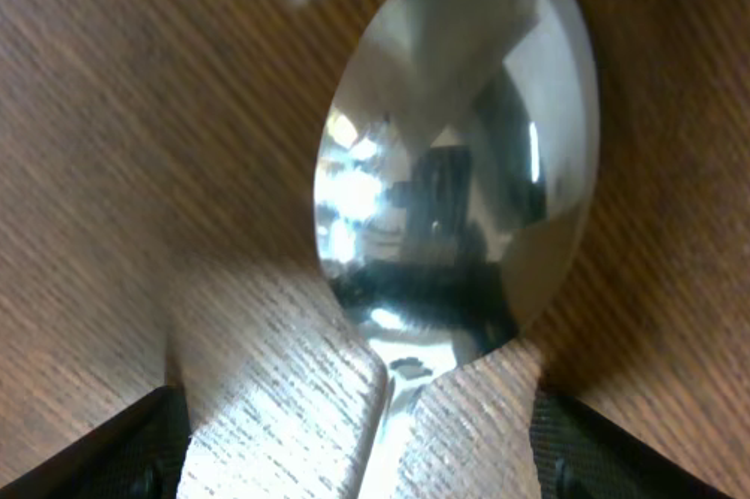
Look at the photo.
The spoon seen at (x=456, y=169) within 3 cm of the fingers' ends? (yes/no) no
